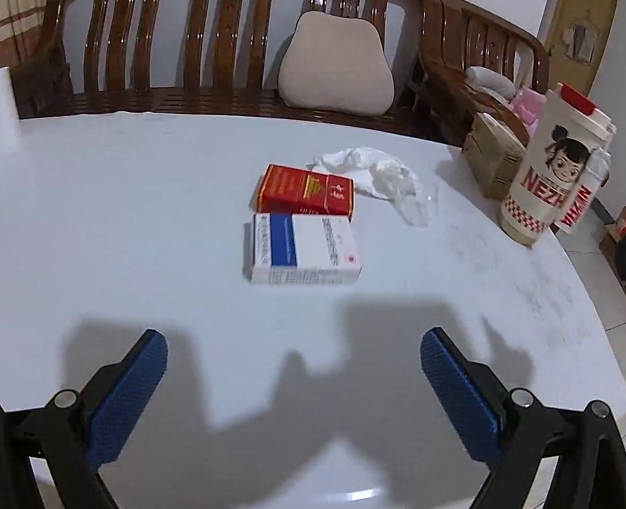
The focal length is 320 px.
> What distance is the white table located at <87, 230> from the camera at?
approx. 24.5 centimeters
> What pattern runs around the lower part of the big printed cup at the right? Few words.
red and white checks
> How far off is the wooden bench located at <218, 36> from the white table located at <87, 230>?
approx. 108.4 centimeters
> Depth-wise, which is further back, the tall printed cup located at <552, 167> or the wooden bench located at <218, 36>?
the wooden bench
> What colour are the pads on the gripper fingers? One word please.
Blue
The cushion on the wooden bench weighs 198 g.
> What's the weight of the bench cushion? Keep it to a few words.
198 g
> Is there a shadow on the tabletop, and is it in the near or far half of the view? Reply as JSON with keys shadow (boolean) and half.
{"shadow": true, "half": "near"}
